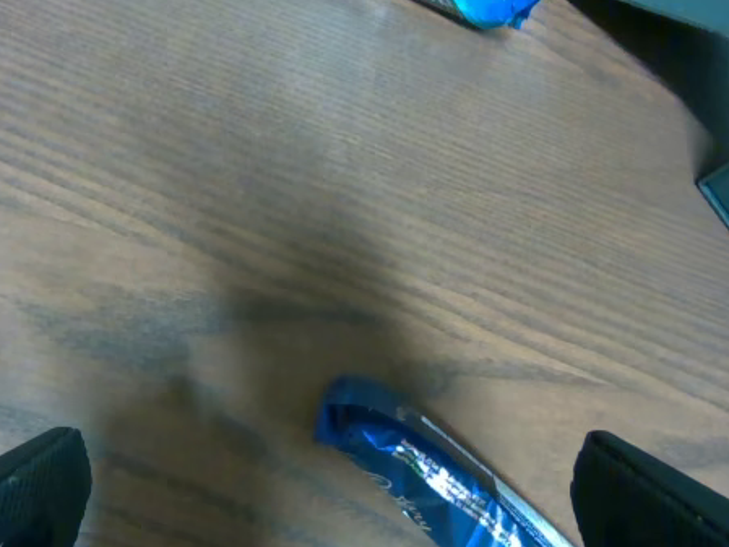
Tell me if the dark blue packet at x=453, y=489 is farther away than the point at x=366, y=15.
no

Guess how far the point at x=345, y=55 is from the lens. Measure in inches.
about 10.3in

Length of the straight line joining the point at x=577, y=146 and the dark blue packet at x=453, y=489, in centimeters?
about 19.3cm

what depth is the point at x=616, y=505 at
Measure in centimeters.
about 8.4cm

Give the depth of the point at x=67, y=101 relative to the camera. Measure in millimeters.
about 210mm

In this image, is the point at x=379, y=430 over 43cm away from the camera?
no

